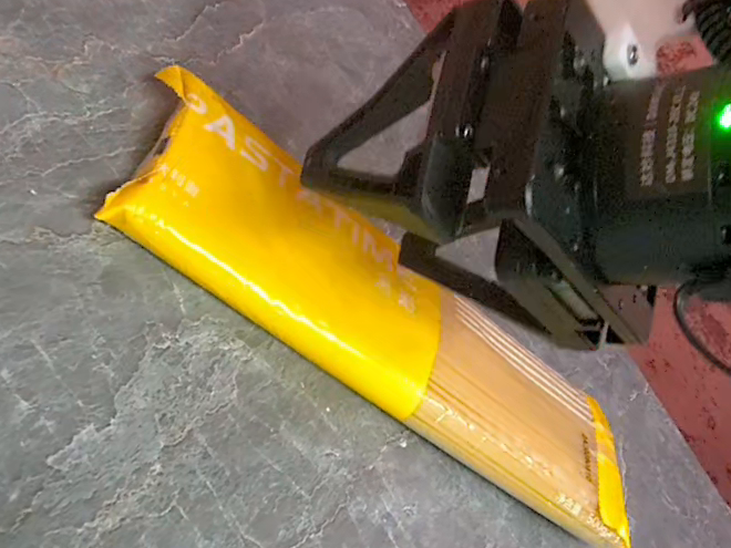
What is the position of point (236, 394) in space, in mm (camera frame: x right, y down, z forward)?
(-49, 43, 272)

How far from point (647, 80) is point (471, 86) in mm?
49

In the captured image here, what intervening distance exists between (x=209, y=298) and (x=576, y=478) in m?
0.184

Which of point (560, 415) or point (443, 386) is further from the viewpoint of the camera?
point (560, 415)

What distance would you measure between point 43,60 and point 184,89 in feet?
0.187

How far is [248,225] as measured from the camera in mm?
291

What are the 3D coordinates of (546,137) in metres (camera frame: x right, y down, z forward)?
(0.046, -0.033, 0.208)

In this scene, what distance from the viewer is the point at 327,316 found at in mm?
295

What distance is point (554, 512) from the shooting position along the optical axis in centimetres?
33.9

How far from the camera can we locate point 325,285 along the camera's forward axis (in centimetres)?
30.1

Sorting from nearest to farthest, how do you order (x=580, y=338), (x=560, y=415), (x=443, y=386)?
(x=580, y=338) → (x=443, y=386) → (x=560, y=415)

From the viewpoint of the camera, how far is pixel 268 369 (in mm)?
290

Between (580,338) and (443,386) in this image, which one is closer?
(580,338)

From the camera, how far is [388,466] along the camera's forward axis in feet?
0.999

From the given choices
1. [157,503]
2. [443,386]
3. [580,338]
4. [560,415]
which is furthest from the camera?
[560,415]

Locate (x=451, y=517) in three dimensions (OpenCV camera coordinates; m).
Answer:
(0.035, 0.097, 0.314)

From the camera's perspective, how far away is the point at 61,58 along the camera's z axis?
0.307 meters

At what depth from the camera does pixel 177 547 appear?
223 millimetres

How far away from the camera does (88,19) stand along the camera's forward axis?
0.331 meters

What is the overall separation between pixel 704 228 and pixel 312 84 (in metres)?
0.273

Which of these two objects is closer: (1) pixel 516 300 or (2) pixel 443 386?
(1) pixel 516 300

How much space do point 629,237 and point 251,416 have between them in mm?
140

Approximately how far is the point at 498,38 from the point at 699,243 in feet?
0.251
